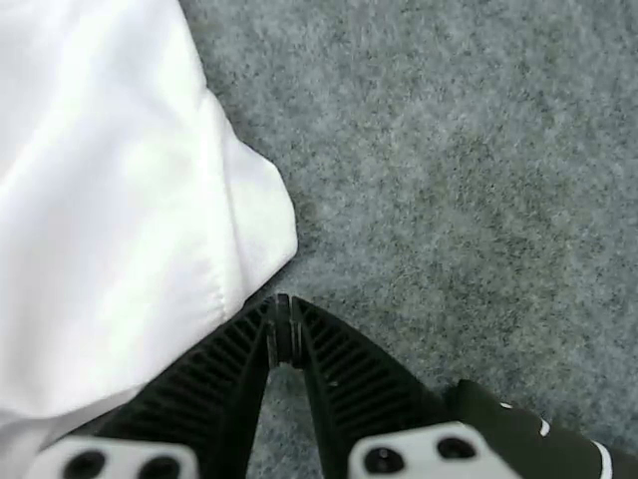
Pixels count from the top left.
How far back from the lens is the white shirt at x=110, y=199? ~0.129m
Order the surface at x=407, y=108 and the surface at x=240, y=172 by distance to the camera: which is closest? the surface at x=240, y=172
How far away from the viewer does the surface at x=485, y=173 sit? ~0.177m
Is it the case that the surface at x=230, y=450 lies farther from the camera than the surface at x=65, y=409? Reply YES or NO. NO
Does the surface at x=29, y=148 lie beyond 0.17m of the camera? Reply YES or NO. NO
